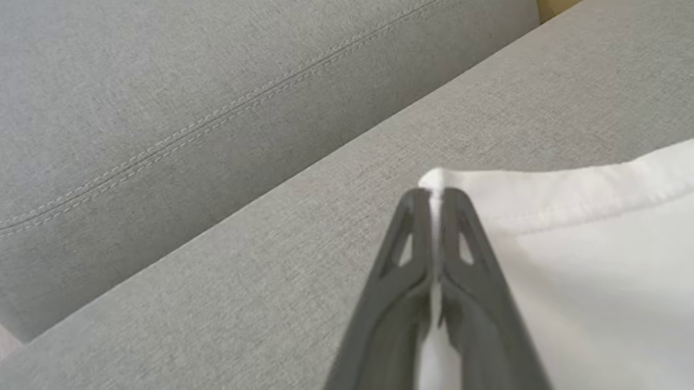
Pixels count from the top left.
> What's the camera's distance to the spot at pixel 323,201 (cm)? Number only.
26.3
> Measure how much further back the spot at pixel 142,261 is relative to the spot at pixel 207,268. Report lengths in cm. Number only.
11.8
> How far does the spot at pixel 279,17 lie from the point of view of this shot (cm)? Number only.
39.9
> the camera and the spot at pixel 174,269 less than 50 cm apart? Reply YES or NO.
YES
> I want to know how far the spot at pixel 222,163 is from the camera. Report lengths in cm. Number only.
38.0
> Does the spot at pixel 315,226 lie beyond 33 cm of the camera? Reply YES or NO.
NO
